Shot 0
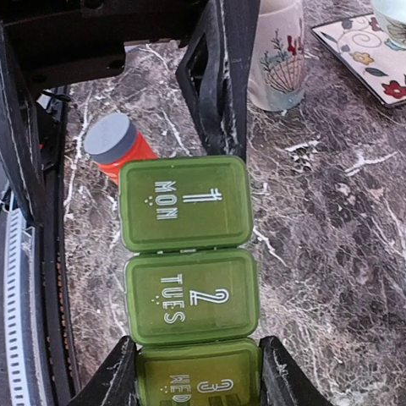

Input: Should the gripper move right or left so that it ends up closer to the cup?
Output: right
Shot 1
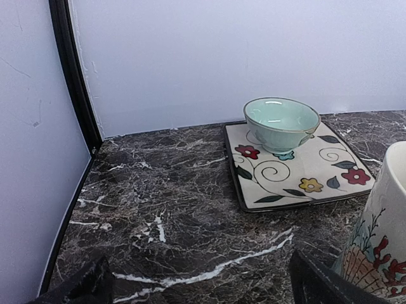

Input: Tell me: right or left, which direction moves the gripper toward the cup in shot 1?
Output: right
